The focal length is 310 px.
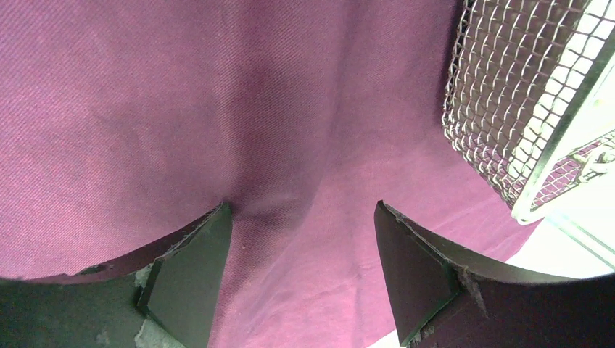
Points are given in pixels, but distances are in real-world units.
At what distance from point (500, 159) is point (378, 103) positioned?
0.059m

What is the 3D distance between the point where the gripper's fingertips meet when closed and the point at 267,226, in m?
0.031

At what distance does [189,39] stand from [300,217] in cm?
11.1

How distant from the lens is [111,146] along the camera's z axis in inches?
4.21

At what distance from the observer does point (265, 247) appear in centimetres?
18.2

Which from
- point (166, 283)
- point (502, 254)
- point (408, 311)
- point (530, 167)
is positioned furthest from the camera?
point (502, 254)

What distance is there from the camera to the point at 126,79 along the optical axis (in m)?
0.096

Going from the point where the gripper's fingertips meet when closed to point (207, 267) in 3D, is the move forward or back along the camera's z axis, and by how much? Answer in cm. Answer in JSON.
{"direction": "back", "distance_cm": 3.9}

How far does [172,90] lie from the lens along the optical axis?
10.4cm

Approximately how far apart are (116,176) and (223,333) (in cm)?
15.7

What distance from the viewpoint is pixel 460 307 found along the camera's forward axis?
0.068 meters

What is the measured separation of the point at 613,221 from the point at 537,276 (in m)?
0.619

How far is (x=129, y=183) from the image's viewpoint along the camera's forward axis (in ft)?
0.389

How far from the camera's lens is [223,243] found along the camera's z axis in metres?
0.132

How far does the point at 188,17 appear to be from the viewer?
9.3 cm

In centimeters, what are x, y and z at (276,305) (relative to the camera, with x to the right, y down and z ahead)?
(-2.2, 9.8, 23.4)

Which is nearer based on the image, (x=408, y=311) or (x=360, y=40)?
(x=408, y=311)

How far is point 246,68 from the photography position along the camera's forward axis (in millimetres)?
111

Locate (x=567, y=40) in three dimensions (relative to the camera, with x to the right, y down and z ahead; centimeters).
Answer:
(8.0, -4.1, 9.5)

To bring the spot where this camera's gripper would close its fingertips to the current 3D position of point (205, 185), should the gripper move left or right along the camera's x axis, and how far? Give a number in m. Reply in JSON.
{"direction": "left", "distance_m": 0.042}

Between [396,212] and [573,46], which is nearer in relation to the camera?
[573,46]

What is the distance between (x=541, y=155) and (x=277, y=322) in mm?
219

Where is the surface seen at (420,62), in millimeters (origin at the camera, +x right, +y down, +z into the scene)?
(54, -53, 146)

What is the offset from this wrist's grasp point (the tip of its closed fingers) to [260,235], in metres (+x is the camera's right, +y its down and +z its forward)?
(-0.023, 0.016, 0.023)

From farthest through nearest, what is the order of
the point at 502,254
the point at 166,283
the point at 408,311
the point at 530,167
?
1. the point at 502,254
2. the point at 530,167
3. the point at 408,311
4. the point at 166,283

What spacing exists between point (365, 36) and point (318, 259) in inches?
5.87
